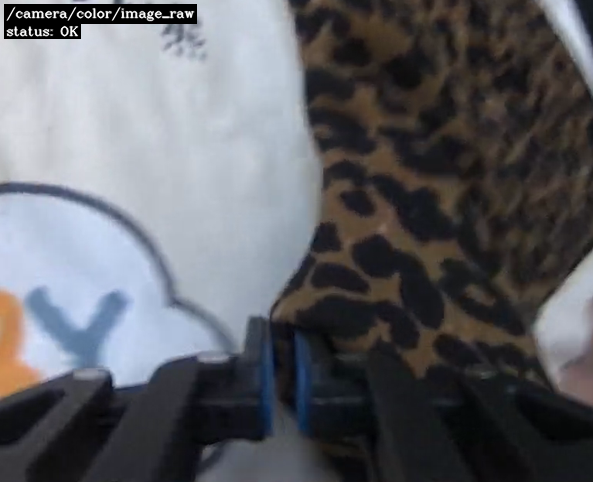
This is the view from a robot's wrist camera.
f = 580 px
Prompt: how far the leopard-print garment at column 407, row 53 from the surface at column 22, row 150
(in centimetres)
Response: 16.1 cm.

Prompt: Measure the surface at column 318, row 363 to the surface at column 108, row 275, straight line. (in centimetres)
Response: 8.8 cm.

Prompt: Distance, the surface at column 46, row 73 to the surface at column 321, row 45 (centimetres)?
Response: 11.2 cm.

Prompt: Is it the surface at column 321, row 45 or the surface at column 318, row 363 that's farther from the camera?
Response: The surface at column 321, row 45.

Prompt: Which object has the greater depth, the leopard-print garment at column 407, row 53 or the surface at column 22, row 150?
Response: The leopard-print garment at column 407, row 53.

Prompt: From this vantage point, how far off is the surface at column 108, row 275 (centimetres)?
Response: 17.0 cm.

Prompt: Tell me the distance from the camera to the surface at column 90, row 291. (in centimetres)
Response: 16.5 cm.

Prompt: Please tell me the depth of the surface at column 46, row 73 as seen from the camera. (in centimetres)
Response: 17.5 cm.

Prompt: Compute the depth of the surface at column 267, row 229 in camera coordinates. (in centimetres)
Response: 21.1 cm.

